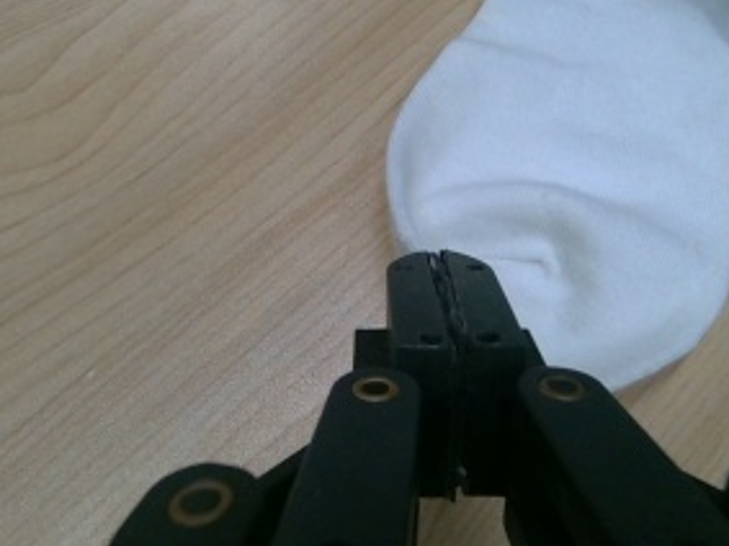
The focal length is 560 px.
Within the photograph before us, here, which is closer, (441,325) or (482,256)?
(441,325)

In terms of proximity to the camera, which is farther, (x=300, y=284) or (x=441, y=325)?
(x=300, y=284)

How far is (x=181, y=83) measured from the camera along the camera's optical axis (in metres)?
0.142

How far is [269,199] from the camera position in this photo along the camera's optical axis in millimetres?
129

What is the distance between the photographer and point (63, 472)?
0.340 feet

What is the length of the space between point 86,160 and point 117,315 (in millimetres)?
41

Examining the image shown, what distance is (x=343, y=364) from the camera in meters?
0.113

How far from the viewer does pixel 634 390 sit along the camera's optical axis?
10.1 cm

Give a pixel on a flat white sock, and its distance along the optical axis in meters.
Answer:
(591, 178), 0.124 meters

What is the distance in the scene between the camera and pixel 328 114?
0.139 m

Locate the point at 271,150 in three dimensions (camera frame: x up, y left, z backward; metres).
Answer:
(0.029, 0.022, -0.134)

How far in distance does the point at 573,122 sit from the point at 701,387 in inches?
2.60

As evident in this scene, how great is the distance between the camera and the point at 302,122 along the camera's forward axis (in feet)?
0.453

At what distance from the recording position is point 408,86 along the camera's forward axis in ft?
0.472

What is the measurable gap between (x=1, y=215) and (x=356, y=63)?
0.301ft

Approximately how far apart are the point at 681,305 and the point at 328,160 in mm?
82

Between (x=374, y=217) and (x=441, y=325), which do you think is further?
(x=374, y=217)

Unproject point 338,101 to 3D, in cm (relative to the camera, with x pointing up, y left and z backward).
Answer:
(4.3, 0.6, -14.1)
